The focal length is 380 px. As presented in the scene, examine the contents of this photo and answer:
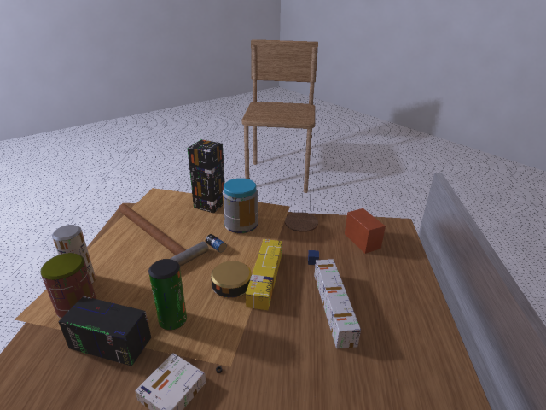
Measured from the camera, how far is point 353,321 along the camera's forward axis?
2.230ft

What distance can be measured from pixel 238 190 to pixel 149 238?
0.26 m

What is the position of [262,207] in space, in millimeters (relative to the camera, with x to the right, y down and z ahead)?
(-31, 6, 1096)

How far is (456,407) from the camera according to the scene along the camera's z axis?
0.60 m

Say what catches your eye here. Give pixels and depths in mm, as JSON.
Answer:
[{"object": "box", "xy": [106, 330], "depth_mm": 625}, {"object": "battery", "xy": [216, 243], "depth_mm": 908}, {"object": "coaster", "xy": [301, 222], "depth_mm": 1025}, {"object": "can", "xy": [66, 281], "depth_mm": 683}]

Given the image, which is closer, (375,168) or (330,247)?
(330,247)

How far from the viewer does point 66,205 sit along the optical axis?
2.29 meters

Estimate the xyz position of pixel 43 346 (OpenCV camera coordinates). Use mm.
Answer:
(-409, 252, 680)

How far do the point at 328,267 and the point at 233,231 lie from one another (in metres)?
0.28

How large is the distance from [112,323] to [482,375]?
2.175 feet

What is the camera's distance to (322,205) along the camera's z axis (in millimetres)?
2331

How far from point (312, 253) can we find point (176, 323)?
340mm

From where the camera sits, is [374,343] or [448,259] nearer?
[374,343]

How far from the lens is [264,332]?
713 millimetres

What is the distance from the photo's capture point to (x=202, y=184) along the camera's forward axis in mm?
1030

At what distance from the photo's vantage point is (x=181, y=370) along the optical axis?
24.14 inches

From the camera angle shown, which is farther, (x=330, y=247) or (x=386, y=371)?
(x=330, y=247)

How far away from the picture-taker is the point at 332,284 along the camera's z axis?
759 mm
